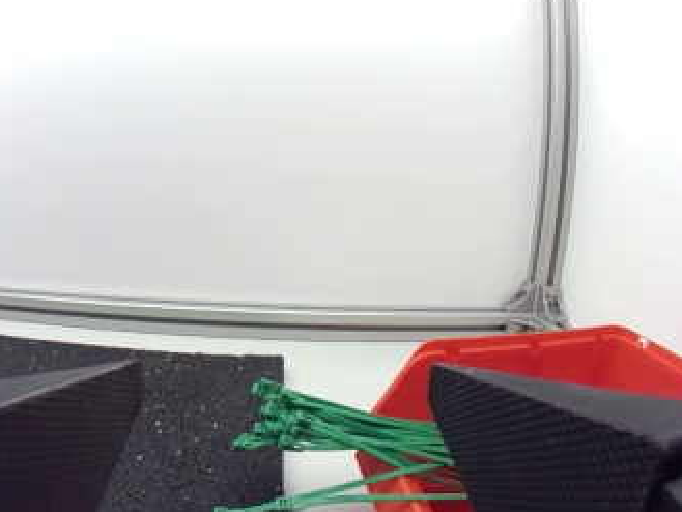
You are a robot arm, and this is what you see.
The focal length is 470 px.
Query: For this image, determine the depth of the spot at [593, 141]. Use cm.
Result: 54.4 centimetres.
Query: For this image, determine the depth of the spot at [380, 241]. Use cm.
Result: 63.8 centimetres.
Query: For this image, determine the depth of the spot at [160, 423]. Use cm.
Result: 36.4 centimetres.
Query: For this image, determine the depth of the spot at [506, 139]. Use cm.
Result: 62.4 centimetres.
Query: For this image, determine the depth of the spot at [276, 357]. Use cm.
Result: 51.1 centimetres.
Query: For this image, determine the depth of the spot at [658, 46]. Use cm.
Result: 39.6 centimetres.
